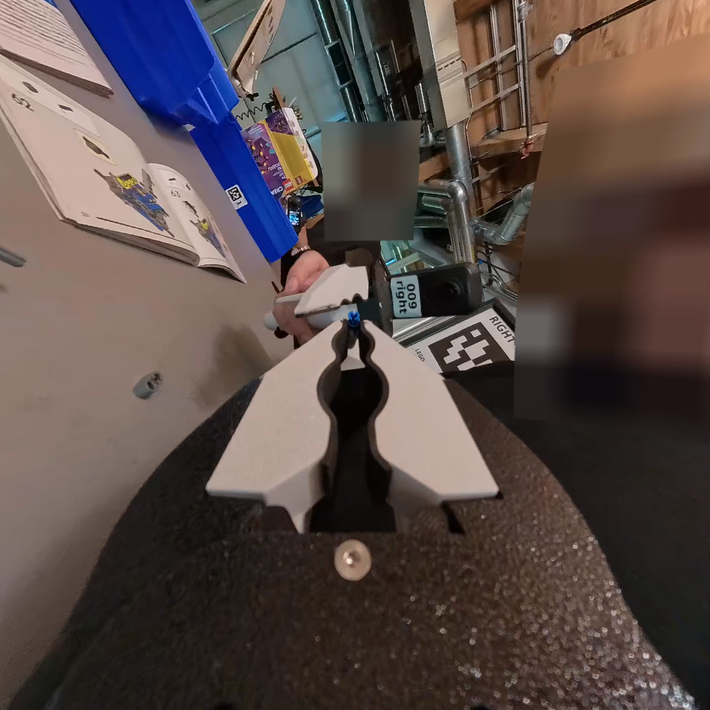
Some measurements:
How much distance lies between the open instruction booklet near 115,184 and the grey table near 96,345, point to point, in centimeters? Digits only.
13.3

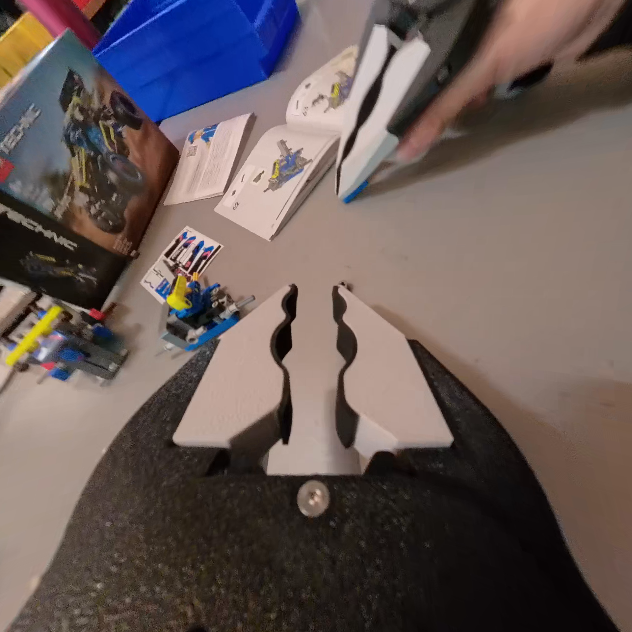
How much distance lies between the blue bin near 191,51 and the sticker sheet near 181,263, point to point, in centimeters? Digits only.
31.0

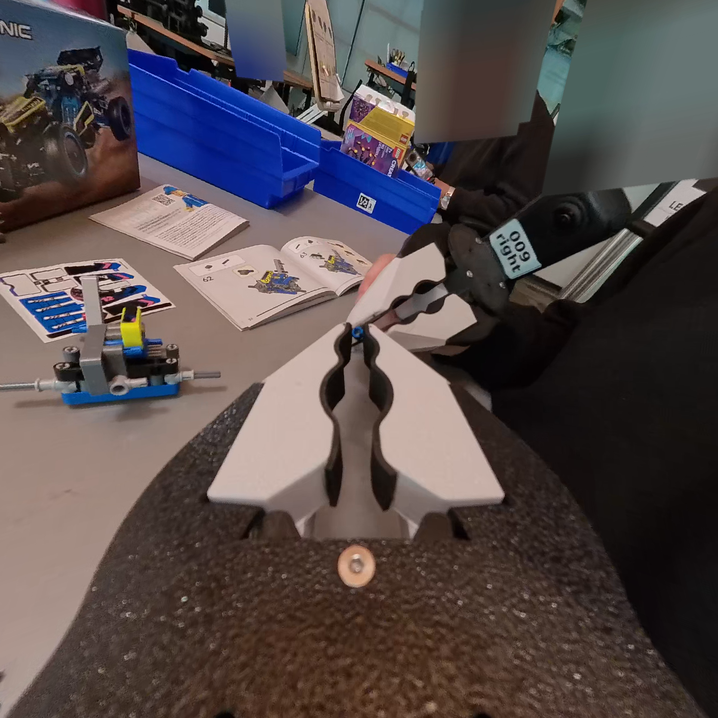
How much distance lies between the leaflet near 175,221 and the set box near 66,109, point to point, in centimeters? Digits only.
10.9

